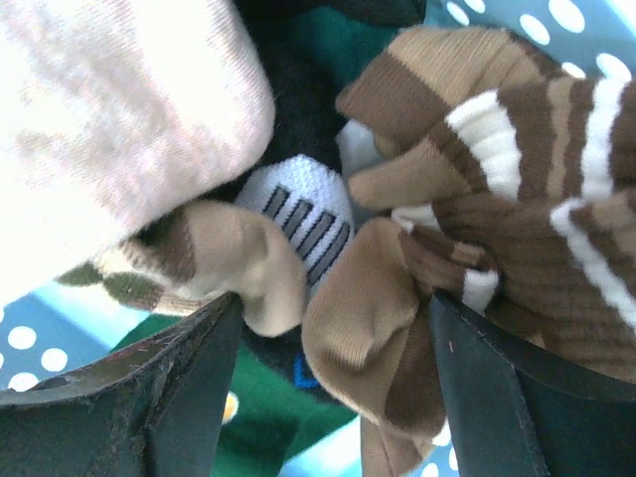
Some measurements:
Depth order question: does the surface at column 527, row 262 come after the surface at column 264, row 310 going away from the camera? Reply YES or NO.
NO
For my depth test, please say which of the surface at column 124, row 313 and the surface at column 65, row 48 is the farther object.
surface at column 124, row 313
What distance is the surface at column 559, row 279 from the camera at (inches)? A rough figure will do. Number only.
4
Estimate the real-world distance between the surface at column 65, row 48 and the surface at column 527, row 262. Report lengths in inches. A rough figure will do. Number only.
5
What is the depth value of the surface at column 461, row 457 (inches)? A rough figure will do. Number only.
4
In this picture, how far from the camera is the surface at column 520, row 374 (inches)? A rough figure will do. Number only.
3
Quick check: how far is the surface at column 264, row 310 from the surface at column 559, row 279 (inches)? A rough figure will do. Number only.
3
